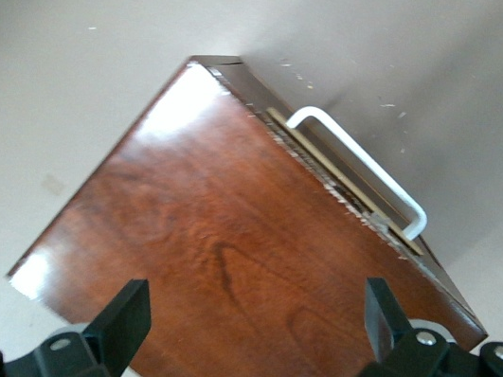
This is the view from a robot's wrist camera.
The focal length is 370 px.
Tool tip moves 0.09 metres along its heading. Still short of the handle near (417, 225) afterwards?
Yes
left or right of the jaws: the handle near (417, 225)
Right
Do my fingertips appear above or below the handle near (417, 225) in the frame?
Below
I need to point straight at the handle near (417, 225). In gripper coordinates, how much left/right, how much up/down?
Right 0.140 metres and down 0.024 metres
